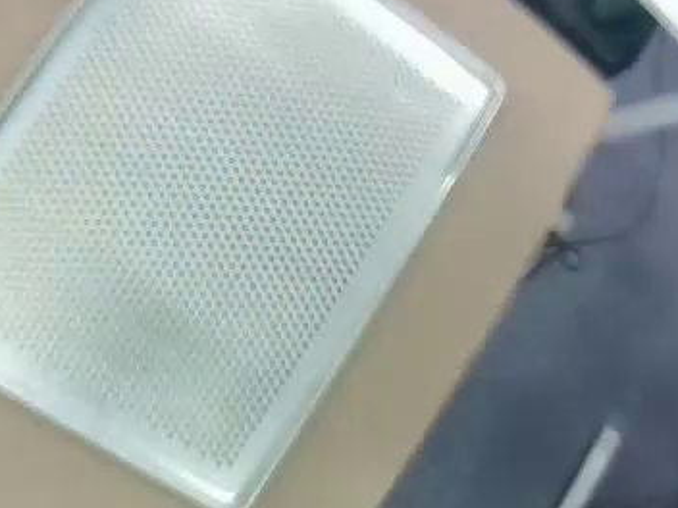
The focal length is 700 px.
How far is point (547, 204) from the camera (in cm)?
53.4
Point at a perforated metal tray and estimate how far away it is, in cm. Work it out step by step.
Position in the image: (172, 233)
Opposite edges: (22, 81), (375, 305)
Apparent span = sqrt((375 - 22)**2 + (305 - 81)**2) = 418 px
Real span ~ 30.7 cm
Distance from the camera = focal length * real span / apparent span = 700 * 30.7 / 418 = 51.4 cm
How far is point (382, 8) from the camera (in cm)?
49.3
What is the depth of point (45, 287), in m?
0.482
